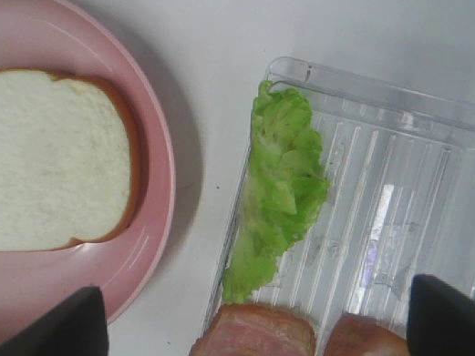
In the wrist camera view, aligning the jaws with the lettuce leaf at pixel (285,186) takes a move of 0.6 inches to the right and 0.4 inches up.
Laterally, the bread slice at pixel (48,170) lies away from the gripper tips by 4.2 inches to the left.
The forward offset of the bread slice at pixel (48,170) from the gripper's fingertips along the gripper's pointing direction is 5.4 inches.
From the viewpoint of this photo, the lettuce leaf at pixel (285,186) is 7.3 inches away.
